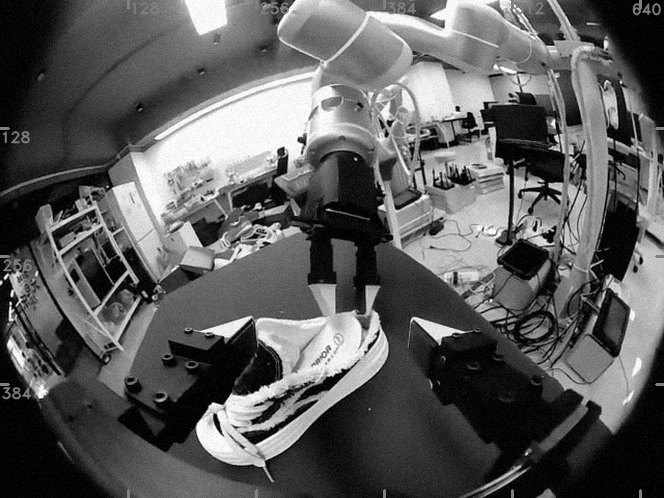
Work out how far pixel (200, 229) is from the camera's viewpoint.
358 centimeters
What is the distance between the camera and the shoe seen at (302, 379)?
14 centimeters
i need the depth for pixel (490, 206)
184 centimeters
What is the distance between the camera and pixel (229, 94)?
322 centimeters
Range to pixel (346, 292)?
35 centimeters
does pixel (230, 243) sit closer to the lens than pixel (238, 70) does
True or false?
True
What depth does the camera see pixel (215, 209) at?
388 centimeters
